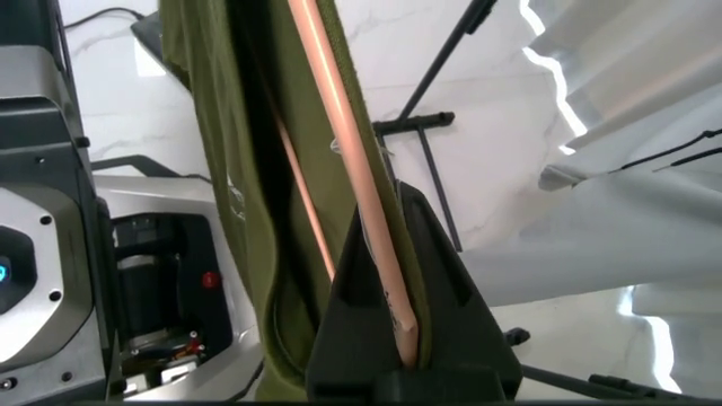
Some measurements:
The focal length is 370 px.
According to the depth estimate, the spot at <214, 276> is 0.72 m from the camera.
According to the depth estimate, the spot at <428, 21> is 1.33 m from the camera.
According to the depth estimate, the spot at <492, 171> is 1.22 m from the camera.
